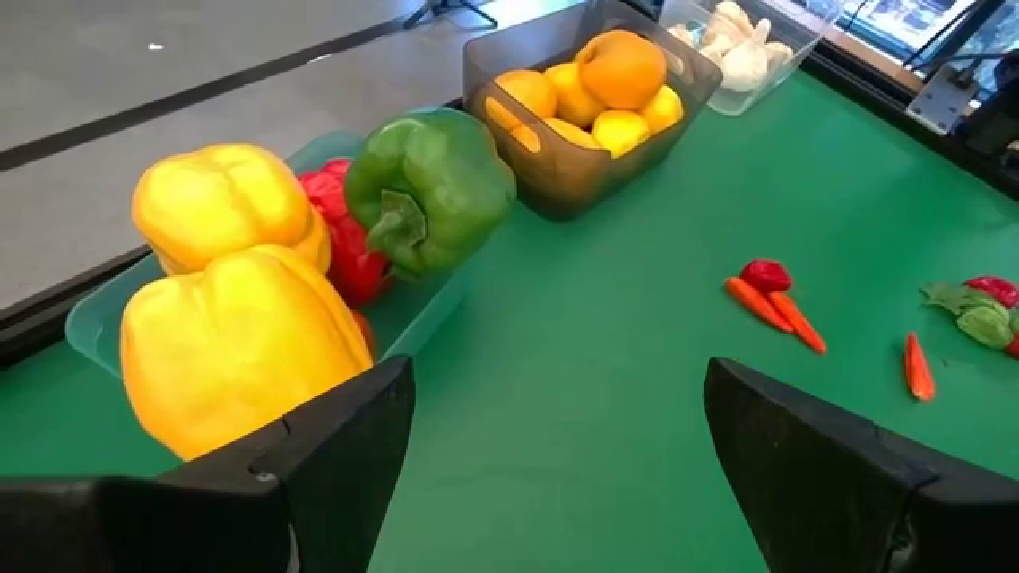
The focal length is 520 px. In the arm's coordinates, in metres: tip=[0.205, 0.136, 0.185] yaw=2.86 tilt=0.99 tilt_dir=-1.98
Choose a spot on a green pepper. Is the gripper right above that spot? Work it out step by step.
Green pepper: at (430, 190)
Where the gripper would land: (463, 548)
Offset right in the picture ≈ -0.036 m
Offset up in the picture ≈ 0.121 m
Picture right, in the arm's axes = (cos(yaw), sin(yaw)) = (cos(2.86), sin(2.86)) = (-0.961, 0.278)
Picture up, in the arm's axes = (-sin(yaw), cos(yaw)) = (-0.278, -0.961)
Move = offset right × picture right + offset up × picture up = -0.036 × (-0.961, 0.278) + 0.121 × (-0.278, -0.961) = (0.001, -0.126) m
New position = tip + move = (0.205, 0.136) + (0.001, -0.126) = (0.206, 0.010) m
Length of the move = √(0.001² + (-0.126)²) = 0.126 m
Lined up (within 0.02 m)? 0.126 ≥ 0.02, so no
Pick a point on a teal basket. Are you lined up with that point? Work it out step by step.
Teal basket: at (97, 328)
Where the gripper would land: (463, 548)
Offset right in the picture ≈ -0.173 m
Offset up in the picture ≈ 0.070 m
Picture right, in the arm's axes = (cos(yaw), sin(yaw)) = (cos(2.86), sin(2.86)) = (-0.961, 0.278)
Picture up, in the arm's axes = (-sin(yaw), cos(yaw)) = (-0.278, -0.961)
Move = offset right × picture right + offset up × picture up = -0.173 × (-0.961, 0.278) + 0.070 × (-0.278, -0.961) = (0.147, -0.115) m
New position = tip + move = (0.205, 0.136) + (0.147, -0.115) = (0.352, 0.021) m
Length of the move = √(0.147² + (-0.115)²) = 0.187 m
Lined up (within 0.02 m)? 0.187 ≥ 0.02, so no
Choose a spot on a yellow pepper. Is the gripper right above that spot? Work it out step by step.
Yellow pepper: at (242, 341)
Where the gripper would land: (463, 548)
Offset right in the picture ≈ -0.087 m
Offset up in the picture ≈ 0.035 m
Picture right, in the arm's axes = (cos(yaw), sin(yaw)) = (cos(2.86), sin(2.86)) = (-0.961, 0.278)
Picture up, in the arm's axes = (-sin(yaw), cos(yaw)) = (-0.278, -0.961)
Move = offset right × picture right + offset up × picture up = -0.087 × (-0.961, 0.278) + 0.035 × (-0.278, -0.961) = (0.074, -0.058) m
New position = tip + move = (0.205, 0.136) + (0.074, -0.058) = (0.279, 0.078) m
Length of the move = √(0.074² + (-0.058)²) = 0.094 m
Lined up (within 0.02 m)? 0.094 ≥ 0.02, so no
